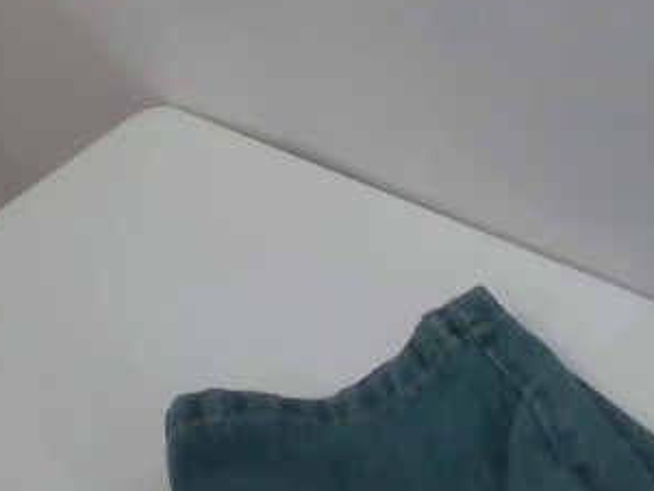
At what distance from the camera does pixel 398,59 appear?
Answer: 61.4 cm
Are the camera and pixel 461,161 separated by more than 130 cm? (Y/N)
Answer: N
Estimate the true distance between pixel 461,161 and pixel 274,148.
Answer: 20.0 cm
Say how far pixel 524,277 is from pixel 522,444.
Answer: 11.8 cm
